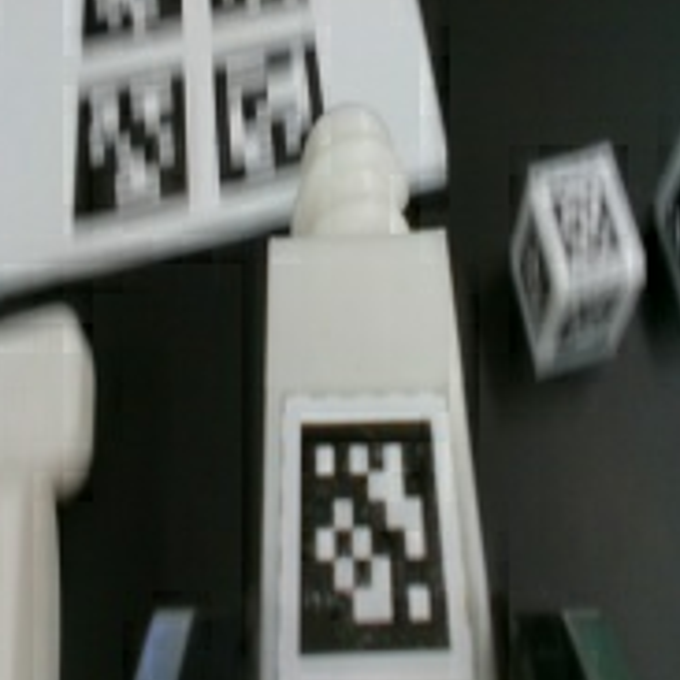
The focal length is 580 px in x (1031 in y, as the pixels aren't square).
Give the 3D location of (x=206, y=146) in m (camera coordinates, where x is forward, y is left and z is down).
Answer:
(0.243, 0.055, -0.045)

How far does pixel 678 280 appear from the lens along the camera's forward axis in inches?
8.68

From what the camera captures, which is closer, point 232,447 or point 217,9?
point 232,447

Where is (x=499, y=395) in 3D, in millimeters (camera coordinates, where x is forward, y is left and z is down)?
(211, -57, 11)

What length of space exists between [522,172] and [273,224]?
0.329ft

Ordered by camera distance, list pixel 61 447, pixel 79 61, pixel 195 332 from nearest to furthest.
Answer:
pixel 61 447
pixel 195 332
pixel 79 61

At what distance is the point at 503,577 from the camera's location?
0.630ft

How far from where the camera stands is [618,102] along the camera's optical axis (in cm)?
24.4

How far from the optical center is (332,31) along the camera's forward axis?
25.9 centimetres

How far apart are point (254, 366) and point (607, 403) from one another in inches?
4.96

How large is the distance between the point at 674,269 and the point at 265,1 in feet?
0.587

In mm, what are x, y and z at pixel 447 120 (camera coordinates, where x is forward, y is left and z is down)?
(244, -45, -51)

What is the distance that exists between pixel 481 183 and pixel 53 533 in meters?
0.172

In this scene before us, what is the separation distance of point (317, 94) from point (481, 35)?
73 mm

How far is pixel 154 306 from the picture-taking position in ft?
0.731

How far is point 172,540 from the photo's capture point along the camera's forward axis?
7.80 inches

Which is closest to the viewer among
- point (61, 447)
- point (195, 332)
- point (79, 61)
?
point (61, 447)

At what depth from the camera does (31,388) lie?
0.629ft

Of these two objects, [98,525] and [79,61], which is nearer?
[98,525]

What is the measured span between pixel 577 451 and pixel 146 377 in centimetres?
15.4

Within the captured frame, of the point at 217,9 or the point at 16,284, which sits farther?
the point at 217,9

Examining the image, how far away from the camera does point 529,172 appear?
0.775 ft

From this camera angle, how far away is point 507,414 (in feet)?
0.684
